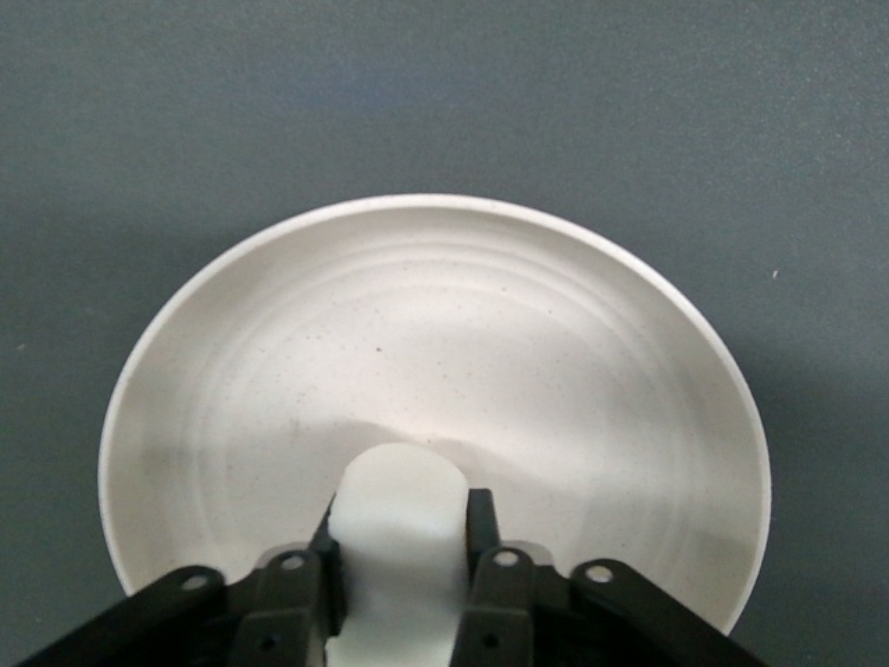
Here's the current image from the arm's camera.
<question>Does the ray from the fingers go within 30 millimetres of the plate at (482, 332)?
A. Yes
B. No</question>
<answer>B. No</answer>
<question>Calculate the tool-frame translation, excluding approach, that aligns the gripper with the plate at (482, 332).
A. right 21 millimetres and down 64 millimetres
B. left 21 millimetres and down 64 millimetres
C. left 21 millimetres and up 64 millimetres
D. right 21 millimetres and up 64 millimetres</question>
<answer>D. right 21 millimetres and up 64 millimetres</answer>
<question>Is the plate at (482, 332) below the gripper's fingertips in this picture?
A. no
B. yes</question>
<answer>A. no</answer>
